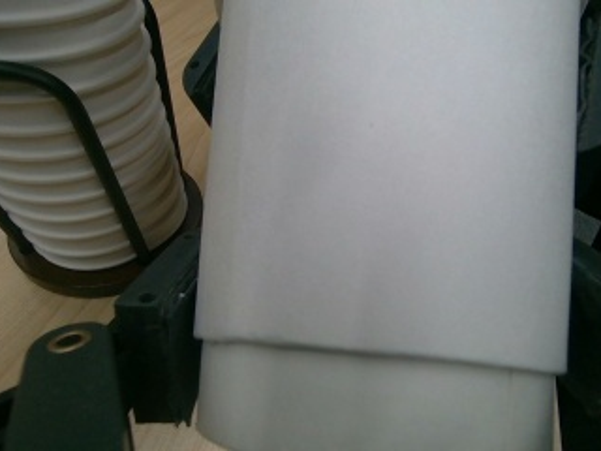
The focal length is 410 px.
Question: Which sits closer to the camera, point (x=132, y=406) or point (x=53, y=21), in this frame?
Answer: It's point (x=132, y=406).

Question: Give me the depth of point (x=539, y=34).
Answer: The depth is 0.060 meters.

Question: I'd like the distance from the camera to point (x=295, y=68).
Answer: It's 0.062 meters away.

Question: Give the 3D distance separating point (x=558, y=164) and point (x=539, y=34).
Answer: It's about 0.020 meters.

Question: From where this photo was taken, how far away is point (x=558, y=164)?
Answer: 0.061 meters from the camera.

Question: How far off is point (x=295, y=68) from point (x=307, y=155)?
Answer: Somewhere around 0.013 meters.

